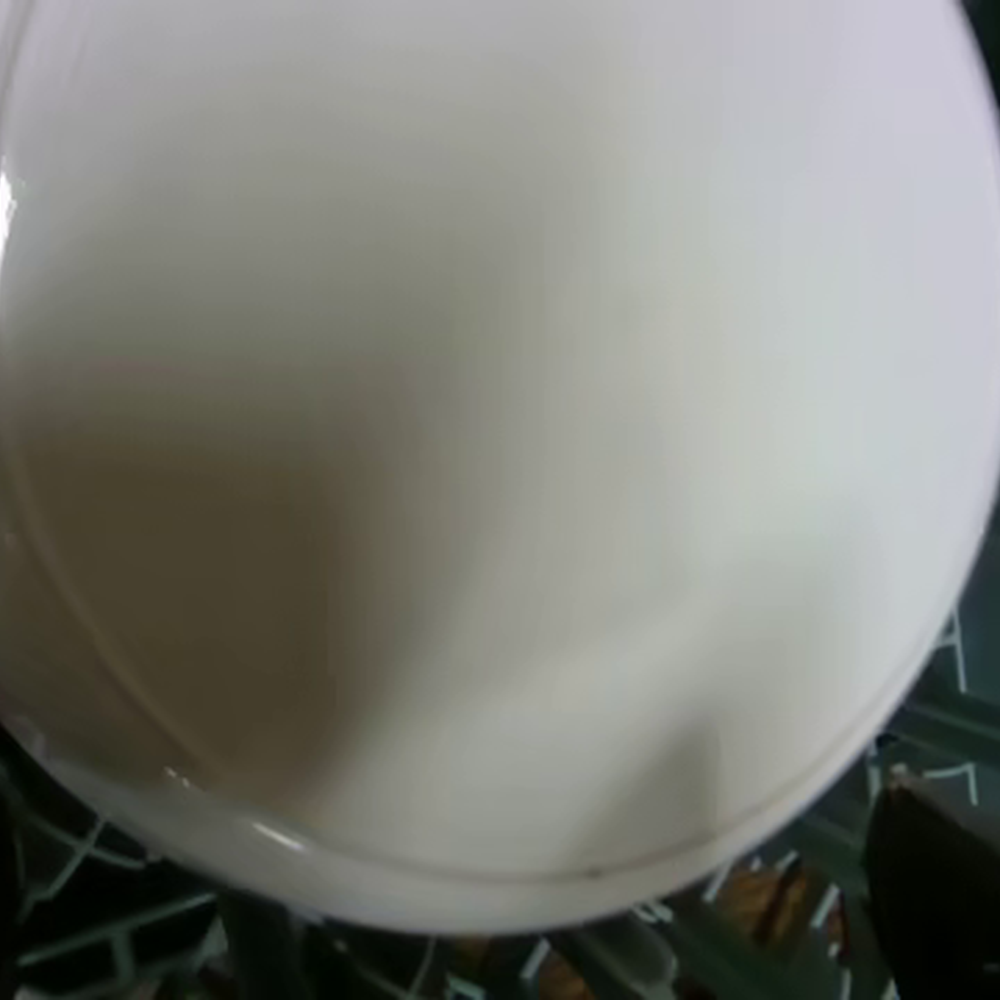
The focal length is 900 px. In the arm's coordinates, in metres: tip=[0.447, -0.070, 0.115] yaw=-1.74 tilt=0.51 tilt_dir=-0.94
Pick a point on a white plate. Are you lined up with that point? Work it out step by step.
White plate: at (429, 331)
Spot straight below the gripper: (391, 772)
Gap right in the picture: about 0.004 m
Gap up in the picture: about 0.052 m
Picture right, in the arm's axes = (cos(yaw), sin(yaw)) = (cos(-1.74), sin(-1.74)) = (-0.168, -0.986)
Picture up, in the arm's axes = (-sin(yaw), cos(yaw)) = (0.986, -0.168)
Move = gap right * picture right + gap up * picture up = 0.004 * (-0.168, -0.986) + 0.052 * (0.986, -0.168) = (0.051, -0.013) m
New position = tip + move = (0.447, -0.070) + (0.051, -0.013) = (0.498, -0.083) m
Distance to move = sqrt(0.051^2 + (-0.013)^2) = 0.053 m
Lined up (within 0.02 m)? 0.053 >= 0.02, so no
